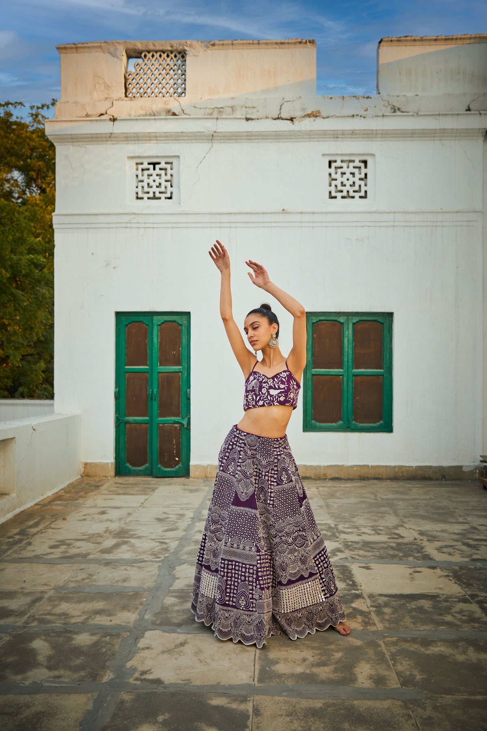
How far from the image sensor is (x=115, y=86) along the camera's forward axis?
25.9 feet

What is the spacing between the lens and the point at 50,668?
118 inches

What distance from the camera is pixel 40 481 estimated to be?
663 cm

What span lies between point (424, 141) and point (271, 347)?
5479 mm

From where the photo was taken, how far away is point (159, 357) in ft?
25.9

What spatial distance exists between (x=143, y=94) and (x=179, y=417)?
4.28 meters

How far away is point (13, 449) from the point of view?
592 cm

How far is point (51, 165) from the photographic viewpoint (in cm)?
1792

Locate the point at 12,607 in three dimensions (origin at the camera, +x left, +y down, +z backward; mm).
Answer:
(1454, 1520, -3783)

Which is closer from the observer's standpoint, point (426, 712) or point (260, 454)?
point (426, 712)

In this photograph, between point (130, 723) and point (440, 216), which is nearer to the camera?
point (130, 723)

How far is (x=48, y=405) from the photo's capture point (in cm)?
937

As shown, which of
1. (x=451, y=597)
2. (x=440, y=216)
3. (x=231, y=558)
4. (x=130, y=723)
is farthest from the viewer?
(x=440, y=216)

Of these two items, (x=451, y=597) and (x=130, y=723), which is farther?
(x=451, y=597)

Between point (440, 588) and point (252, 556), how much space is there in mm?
1621

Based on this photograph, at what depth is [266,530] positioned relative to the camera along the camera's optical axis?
3.35 metres

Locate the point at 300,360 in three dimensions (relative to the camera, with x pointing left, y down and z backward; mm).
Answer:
(-330, -31, -3455)

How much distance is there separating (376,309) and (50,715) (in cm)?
619

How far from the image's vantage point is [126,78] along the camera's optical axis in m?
7.96

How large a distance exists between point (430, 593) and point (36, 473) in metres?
4.32

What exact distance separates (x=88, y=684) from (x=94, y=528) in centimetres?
287

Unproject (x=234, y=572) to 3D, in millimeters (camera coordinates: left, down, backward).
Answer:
(50, 1128, -3273)

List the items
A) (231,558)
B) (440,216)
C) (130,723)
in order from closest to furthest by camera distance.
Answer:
(130,723)
(231,558)
(440,216)
